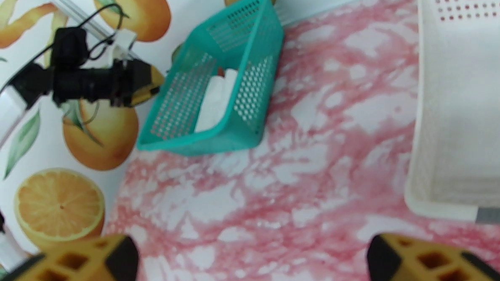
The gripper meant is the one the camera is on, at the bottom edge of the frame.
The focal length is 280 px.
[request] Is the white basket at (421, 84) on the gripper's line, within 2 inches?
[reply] No
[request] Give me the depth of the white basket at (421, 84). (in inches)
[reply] 8.8 inches
